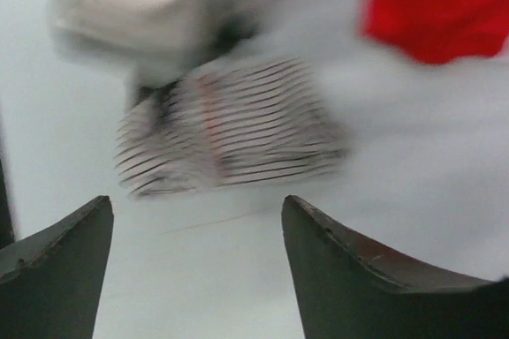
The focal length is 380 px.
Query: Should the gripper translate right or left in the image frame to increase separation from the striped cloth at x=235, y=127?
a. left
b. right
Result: a
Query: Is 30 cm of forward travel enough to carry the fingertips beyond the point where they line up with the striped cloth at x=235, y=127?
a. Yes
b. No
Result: a
